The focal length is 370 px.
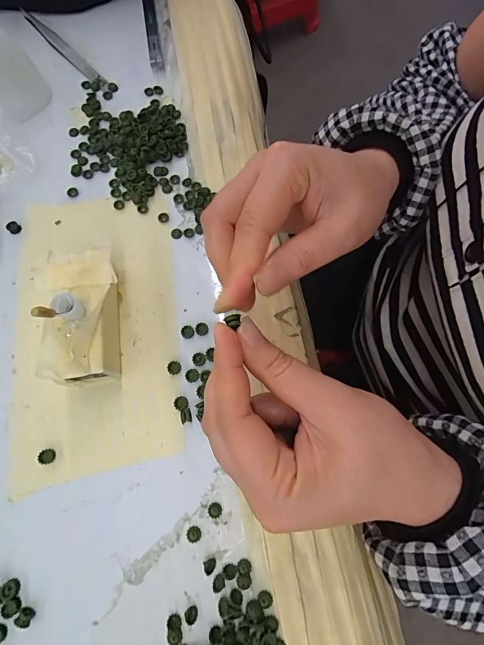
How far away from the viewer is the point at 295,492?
0.501ft

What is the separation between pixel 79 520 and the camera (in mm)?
231

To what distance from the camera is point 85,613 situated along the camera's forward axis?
0.22m

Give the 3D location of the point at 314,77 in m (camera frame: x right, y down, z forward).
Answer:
(0.305, -1.036, 1.468)

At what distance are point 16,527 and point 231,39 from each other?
411 millimetres

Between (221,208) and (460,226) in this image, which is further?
(460,226)

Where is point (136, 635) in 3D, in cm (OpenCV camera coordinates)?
(-5.7, 16.8, 21.7)

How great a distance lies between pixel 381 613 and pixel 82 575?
0.17 meters

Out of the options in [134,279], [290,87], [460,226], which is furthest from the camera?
[290,87]

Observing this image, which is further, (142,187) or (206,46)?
(206,46)

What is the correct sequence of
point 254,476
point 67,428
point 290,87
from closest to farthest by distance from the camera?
point 254,476 < point 67,428 < point 290,87

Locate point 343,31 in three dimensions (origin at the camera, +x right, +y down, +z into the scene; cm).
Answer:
(41.6, -119.2, 139.9)

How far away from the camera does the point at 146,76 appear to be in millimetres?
311

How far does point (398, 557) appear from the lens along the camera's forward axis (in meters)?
0.18

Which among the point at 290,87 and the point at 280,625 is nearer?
the point at 280,625

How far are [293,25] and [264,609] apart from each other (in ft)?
5.50

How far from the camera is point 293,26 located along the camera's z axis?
1295mm

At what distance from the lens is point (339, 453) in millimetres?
157

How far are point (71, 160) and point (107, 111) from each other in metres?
0.06

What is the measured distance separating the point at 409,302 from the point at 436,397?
0.08 meters

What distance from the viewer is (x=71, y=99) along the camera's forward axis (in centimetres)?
31.0

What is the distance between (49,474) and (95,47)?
360 millimetres

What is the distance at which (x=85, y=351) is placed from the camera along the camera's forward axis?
220 millimetres
